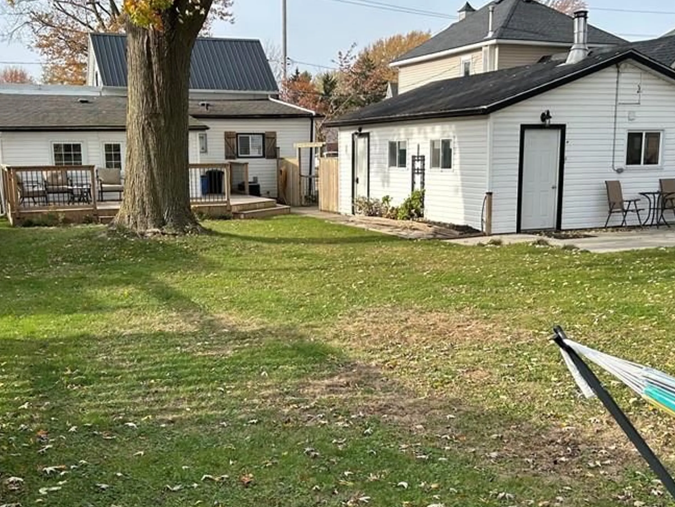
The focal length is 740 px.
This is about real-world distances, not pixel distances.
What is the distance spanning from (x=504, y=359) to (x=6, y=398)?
12.8ft

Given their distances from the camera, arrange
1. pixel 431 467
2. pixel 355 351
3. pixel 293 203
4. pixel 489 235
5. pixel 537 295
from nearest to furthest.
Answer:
pixel 431 467 → pixel 355 351 → pixel 537 295 → pixel 489 235 → pixel 293 203

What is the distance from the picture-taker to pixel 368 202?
1915 centimetres

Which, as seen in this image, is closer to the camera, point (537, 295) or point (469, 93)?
point (537, 295)

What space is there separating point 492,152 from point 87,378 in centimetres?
1114

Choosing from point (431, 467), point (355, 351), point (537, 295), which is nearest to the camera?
point (431, 467)

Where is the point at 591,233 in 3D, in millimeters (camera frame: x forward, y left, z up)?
(15531, -5206, 403)

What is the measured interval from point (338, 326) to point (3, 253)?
7859 mm

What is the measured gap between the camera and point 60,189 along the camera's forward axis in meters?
19.4

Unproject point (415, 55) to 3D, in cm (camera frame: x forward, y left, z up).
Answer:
(3279, -336, 851)

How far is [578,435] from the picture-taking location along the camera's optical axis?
4601 millimetres

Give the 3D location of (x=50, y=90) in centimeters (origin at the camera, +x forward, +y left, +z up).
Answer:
(2862, 1118, 633)

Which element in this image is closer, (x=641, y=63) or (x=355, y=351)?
(x=355, y=351)

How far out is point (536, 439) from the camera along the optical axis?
4.52 metres

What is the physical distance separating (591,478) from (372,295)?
5.07 m

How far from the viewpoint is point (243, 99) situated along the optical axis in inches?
1152

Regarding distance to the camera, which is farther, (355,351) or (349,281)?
(349,281)

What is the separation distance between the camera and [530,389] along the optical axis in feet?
17.8

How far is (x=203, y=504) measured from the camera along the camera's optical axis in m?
3.61

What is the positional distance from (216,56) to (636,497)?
95.2ft

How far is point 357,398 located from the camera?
5228mm

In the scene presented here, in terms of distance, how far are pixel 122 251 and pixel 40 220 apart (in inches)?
260

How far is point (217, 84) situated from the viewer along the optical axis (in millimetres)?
29598
